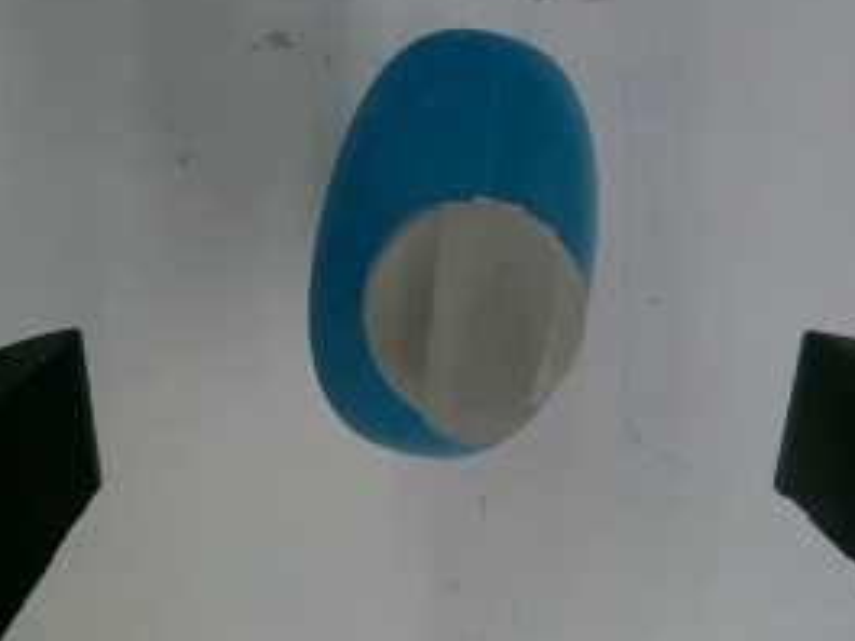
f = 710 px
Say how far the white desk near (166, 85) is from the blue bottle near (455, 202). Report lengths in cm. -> 20.9cm
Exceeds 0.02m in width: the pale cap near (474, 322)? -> yes
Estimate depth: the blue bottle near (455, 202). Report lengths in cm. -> 10.5cm
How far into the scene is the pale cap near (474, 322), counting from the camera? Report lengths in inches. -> 4.0in
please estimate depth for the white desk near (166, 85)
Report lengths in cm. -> 27.7cm
